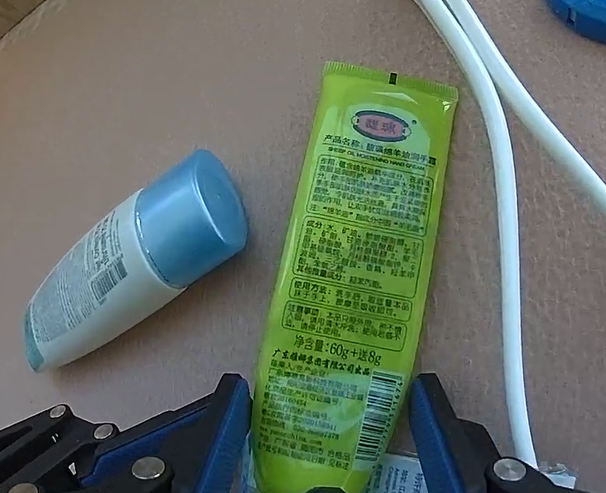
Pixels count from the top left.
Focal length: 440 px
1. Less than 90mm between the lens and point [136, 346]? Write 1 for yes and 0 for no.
0
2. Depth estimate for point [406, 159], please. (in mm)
119mm.
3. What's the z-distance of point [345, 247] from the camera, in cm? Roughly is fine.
It's 12cm away.
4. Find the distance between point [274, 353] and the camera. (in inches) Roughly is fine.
4in, roughly.
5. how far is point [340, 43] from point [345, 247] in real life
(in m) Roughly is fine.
About 0.08m apart.
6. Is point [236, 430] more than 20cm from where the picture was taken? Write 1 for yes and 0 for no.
0
